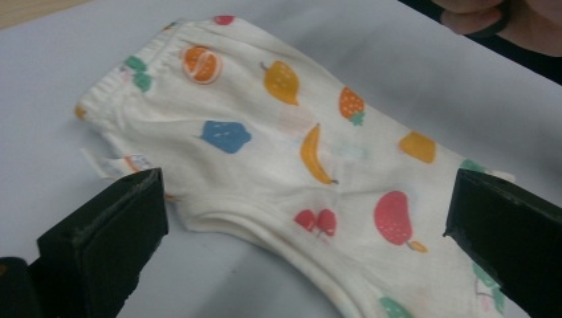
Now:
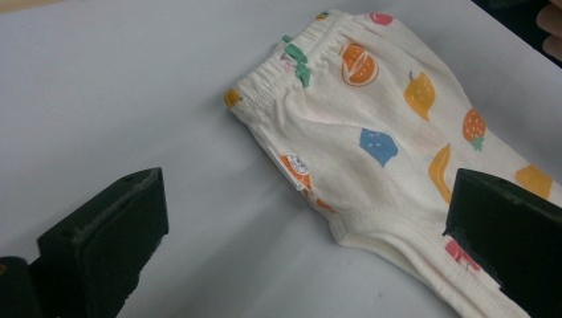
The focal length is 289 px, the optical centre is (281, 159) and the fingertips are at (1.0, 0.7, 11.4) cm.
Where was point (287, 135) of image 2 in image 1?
[132, 138]
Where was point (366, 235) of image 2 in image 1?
[203, 216]
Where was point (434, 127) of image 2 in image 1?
[302, 110]
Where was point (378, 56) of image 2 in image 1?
[223, 53]
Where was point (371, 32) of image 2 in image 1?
[212, 33]
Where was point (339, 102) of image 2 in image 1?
[183, 101]
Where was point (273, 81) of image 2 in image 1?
[111, 91]
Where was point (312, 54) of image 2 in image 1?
[152, 62]
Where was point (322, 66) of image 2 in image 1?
[162, 71]
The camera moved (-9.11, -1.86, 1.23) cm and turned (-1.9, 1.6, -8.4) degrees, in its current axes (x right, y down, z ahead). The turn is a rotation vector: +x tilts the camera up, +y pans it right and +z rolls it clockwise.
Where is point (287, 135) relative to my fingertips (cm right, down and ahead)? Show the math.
Match in image 1: (132, 138)
Lens distortion: small
Corrected for the turn = (132, 138) rotated by (1.9, -1.6, 8.4) degrees = (126, 105)
Shift in x = 126 - 287 = -161 px
Pixels from centre = 126 - 281 = -155 px
Depth = (focal length · move right - pixels from centre · move ahead) / shift = (289 · (-9.11) - (-155) · 1.23) / (-161) = (-2632.79 - (-190.65)) / (-161) = -2442.14 / (-161) = 15.2 cm
Right of the camera = (x - centre x) · depth / focal length = (287 - 281) · 15.2 / 289 = 0.3 cm
Down from the camera = (y - centre y) · depth / focal length = (135 - 159) · 15.2 / 289 = -1.3 cm
From the fingertips = (right, down, depth) - fingertips = (0.3, -1.3, 15.2) - (1.0, 0.7, 11.4) = (-0.7, -2.0, 3.8) cm
Between the fingers? no
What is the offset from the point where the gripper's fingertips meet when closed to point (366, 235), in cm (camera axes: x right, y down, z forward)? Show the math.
Match in image 1: (203, 216)
Lens distortion: small
Corrected for the turn = (203, 216) rotated by (1.9, -1.6, 8.4) degrees = (188, 194)
Shift in x = 188 - 366 = -178 px
Pixels from centre = 188 - 281 = -93 px
Depth = (focal length · move right - pixels from centre · move ahead) / shift = (289 · (-9.11) - (-93) · 1.23) / (-178) = (-2632.79 - (-114.39)) / (-178) = -2518.4 / (-178) = 14.1 cm
Right of the camera = (x - centre x) · depth / focal length = (366 - 281) · 14.1 / 289 = 4.1 cm
Down from the camera = (y - centre y) · depth / focal length = (235 - 159) · 14.1 / 289 = 3.7 cm
From the fingertips = (right, down, depth) - fingertips = (4.1, 3.7, 14.1) - (1.0, 0.7, 11.4) = (3.1, 3.0, 2.7) cm
Between the fingers? no
